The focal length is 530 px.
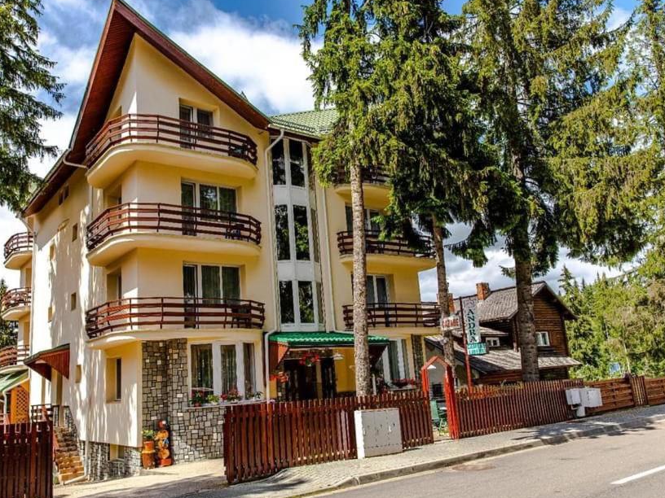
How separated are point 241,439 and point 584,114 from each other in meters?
16.9

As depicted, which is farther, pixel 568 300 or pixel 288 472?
pixel 568 300

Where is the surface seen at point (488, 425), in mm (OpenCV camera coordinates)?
(4605, 5215, 15827)

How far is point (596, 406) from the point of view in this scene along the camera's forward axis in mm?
18922

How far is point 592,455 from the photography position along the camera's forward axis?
11.6 metres

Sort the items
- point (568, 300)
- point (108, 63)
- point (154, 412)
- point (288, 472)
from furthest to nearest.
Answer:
1. point (568, 300)
2. point (108, 63)
3. point (154, 412)
4. point (288, 472)

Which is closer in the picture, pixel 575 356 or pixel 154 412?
pixel 154 412

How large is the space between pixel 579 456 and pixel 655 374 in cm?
4075

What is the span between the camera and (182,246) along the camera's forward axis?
58.6 feet

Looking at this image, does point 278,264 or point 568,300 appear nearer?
point 278,264

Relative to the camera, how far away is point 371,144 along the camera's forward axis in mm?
15348

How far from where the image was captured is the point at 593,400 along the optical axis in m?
18.7

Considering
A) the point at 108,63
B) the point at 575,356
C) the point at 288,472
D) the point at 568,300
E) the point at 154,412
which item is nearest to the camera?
the point at 288,472

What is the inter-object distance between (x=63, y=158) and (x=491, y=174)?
16.3 meters

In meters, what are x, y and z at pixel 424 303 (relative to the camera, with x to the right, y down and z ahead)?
(3.94, 2.35, 22.81)

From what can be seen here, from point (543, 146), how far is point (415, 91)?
793 cm

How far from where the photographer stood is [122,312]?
1836 centimetres

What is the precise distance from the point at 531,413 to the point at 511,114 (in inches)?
412

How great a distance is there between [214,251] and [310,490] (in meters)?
10.9

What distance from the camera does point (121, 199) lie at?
66.3 ft

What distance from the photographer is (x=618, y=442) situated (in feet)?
44.1

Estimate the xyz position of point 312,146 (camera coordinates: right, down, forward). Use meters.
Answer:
(-0.84, -4.27, 21.98)

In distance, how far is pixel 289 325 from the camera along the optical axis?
19830 millimetres
